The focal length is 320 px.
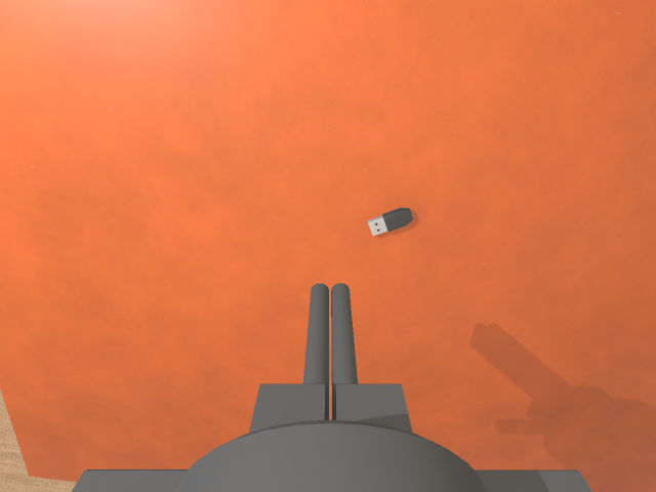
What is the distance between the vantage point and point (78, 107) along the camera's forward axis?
0.212 meters

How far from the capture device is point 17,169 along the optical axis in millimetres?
230

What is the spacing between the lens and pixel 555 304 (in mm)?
284

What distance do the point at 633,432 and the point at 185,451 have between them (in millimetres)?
515

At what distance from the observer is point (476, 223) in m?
0.249

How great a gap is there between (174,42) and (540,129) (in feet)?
0.787

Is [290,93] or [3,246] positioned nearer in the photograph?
[290,93]

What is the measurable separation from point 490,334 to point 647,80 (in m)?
0.215

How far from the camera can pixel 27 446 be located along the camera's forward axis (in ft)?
1.246

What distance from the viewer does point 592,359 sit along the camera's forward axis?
313 millimetres

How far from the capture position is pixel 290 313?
11.36 inches

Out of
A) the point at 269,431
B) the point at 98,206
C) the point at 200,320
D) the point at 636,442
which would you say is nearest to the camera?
the point at 269,431

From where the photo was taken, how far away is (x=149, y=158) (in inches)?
8.92

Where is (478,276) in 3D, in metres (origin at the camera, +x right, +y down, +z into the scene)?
(0.125, 0.025, 0.270)

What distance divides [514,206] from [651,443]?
0.372 meters

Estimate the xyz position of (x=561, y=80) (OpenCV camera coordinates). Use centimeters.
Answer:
(14.7, -10.4, 20.4)

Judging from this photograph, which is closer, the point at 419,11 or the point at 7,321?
the point at 419,11
